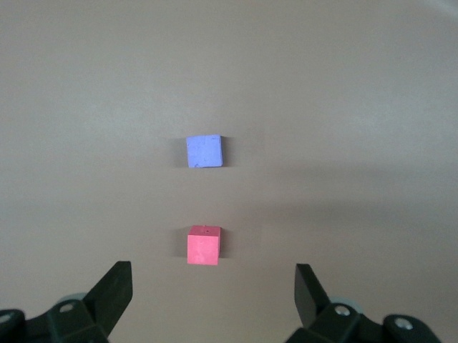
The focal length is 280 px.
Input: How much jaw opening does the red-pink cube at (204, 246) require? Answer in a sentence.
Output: To grasp the red-pink cube at (204, 246), the gripper must open about 6.4cm.
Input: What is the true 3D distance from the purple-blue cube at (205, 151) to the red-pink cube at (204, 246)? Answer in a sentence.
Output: As the crow flies, the purple-blue cube at (205, 151) to the red-pink cube at (204, 246) is 18.3cm.
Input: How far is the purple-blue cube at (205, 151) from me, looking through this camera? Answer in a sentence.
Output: Looking through the camera, the purple-blue cube at (205, 151) is about 51.5cm away.
